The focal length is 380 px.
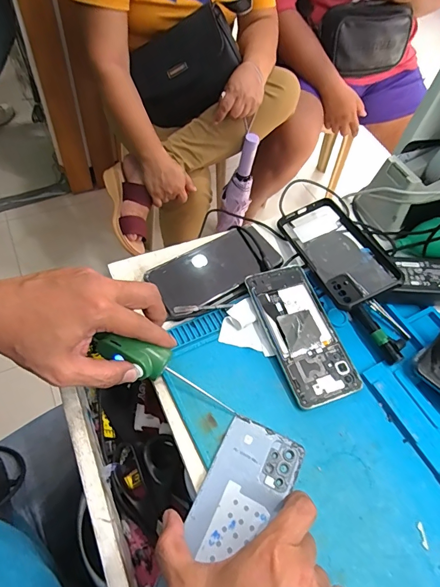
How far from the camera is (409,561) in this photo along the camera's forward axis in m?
0.317

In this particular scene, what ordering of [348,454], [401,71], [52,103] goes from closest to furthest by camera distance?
[348,454] < [401,71] < [52,103]

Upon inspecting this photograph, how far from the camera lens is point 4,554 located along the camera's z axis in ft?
0.984

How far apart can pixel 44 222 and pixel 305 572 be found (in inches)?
60.61

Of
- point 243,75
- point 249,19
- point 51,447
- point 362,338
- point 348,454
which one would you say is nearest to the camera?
point 348,454

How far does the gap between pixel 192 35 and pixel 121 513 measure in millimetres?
831

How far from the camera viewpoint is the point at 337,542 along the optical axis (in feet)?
1.047

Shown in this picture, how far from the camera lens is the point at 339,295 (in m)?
0.430

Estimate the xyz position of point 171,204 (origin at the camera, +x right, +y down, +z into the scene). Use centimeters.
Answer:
(-11.9, -22.1, 94.2)

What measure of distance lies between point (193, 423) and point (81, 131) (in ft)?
4.371

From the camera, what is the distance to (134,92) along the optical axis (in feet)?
2.662

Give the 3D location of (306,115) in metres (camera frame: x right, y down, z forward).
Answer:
(0.217, -0.445, 0.954)

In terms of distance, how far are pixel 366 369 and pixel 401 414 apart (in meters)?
0.054

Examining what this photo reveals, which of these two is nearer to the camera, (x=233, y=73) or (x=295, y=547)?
(x=295, y=547)

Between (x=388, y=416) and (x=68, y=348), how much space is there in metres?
0.310

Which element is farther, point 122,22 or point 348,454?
point 122,22

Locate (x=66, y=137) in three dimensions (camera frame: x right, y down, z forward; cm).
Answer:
(-56.6, -57.5, 141.2)

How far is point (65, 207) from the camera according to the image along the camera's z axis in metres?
1.527

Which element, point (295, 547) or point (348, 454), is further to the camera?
point (348, 454)

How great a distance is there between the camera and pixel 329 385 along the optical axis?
1.264ft

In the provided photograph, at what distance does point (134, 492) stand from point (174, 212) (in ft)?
2.282

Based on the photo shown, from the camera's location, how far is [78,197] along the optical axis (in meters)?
1.586

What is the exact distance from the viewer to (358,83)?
117.1 centimetres
